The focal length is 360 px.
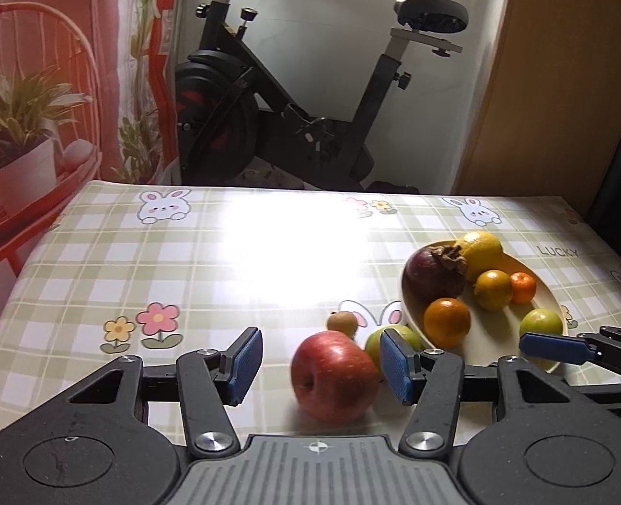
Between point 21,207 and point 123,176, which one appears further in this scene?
point 123,176

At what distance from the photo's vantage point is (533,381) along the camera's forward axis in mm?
78

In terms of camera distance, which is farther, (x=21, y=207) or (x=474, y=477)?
(x=21, y=207)

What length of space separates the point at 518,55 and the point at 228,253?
608 millimetres

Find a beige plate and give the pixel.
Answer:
(543, 291)

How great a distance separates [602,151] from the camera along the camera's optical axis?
1.751ft

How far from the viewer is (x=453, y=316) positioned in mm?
291

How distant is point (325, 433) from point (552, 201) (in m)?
0.642

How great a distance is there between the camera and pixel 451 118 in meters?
1.250

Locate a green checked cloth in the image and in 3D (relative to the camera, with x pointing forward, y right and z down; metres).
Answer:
[231,253], at (0.387, -0.087, 0.002)

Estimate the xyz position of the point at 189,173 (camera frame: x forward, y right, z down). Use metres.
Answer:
(1.277, -0.453, -0.294)

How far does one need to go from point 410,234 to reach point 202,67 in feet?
3.158

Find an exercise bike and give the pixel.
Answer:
(269,85)

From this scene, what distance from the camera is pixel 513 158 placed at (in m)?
0.629

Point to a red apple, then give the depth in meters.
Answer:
[334,376], 0.221 meters

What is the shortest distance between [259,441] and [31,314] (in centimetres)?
35.0

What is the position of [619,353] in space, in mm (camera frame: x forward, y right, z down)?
(160, 199, 66)

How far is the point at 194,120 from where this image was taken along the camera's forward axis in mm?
1165

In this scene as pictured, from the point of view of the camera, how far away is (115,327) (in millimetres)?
289

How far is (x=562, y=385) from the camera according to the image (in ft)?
0.230

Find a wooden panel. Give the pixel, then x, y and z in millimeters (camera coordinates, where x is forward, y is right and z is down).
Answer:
[561,62], at (477, 467, -356)

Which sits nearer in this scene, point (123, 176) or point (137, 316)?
point (137, 316)
